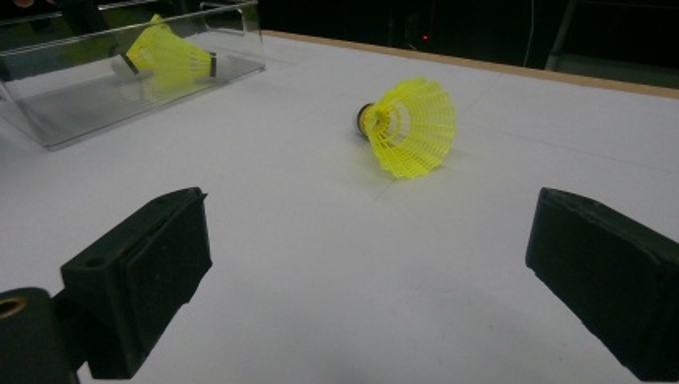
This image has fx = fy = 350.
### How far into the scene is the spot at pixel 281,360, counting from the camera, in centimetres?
13.9 centimetres or so.

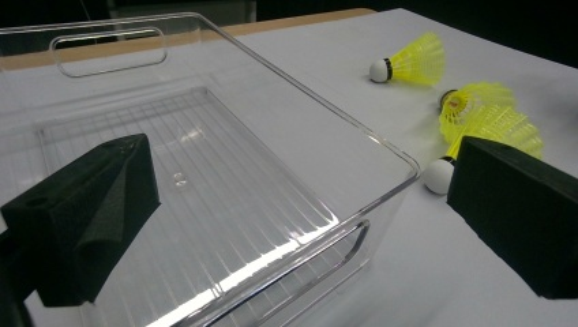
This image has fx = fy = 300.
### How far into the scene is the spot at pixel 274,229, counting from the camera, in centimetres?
19.7 centimetres or so.

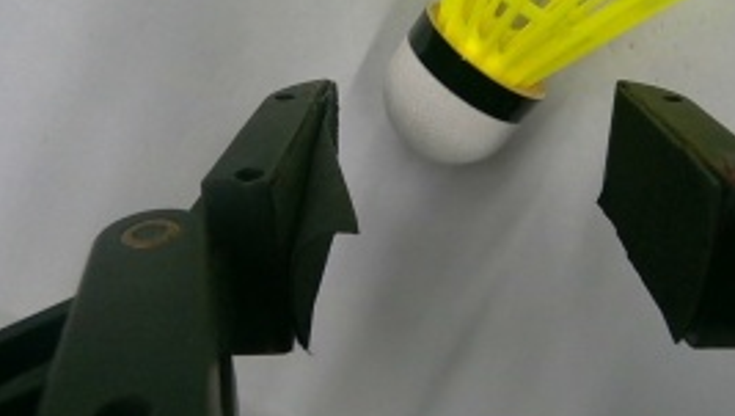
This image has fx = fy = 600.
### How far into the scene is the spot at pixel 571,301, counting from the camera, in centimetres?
13.7 centimetres or so.

